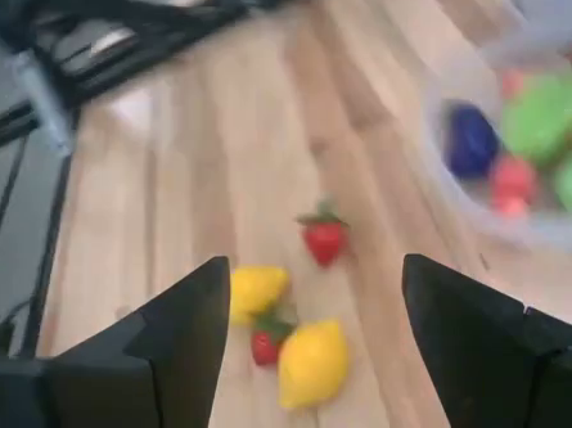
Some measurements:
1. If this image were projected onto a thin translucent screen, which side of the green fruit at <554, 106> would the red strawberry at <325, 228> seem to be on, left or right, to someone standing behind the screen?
right
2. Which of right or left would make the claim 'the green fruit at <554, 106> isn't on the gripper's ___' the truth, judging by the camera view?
left
